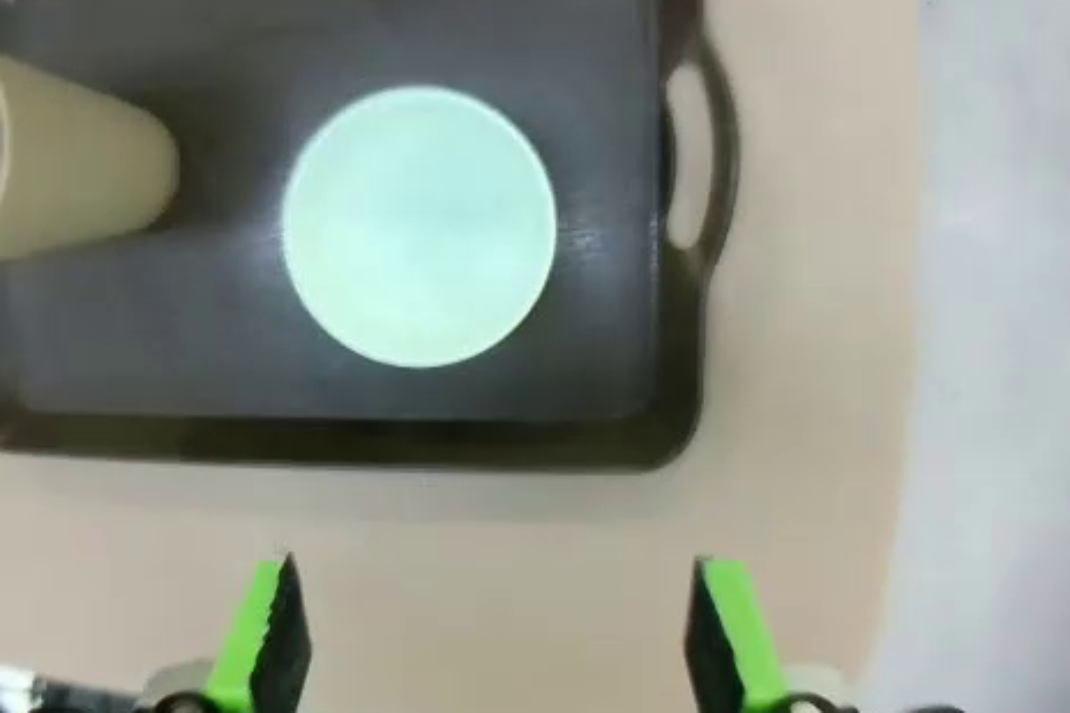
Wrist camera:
Wider than 200 mm? I mean the mint green bowl.
(A) Yes
(B) No
(B) No
I want to know how far the mint green bowl is from the camera.
(A) 755 mm
(B) 1635 mm
(C) 349 mm
(D) 161 mm
(C) 349 mm
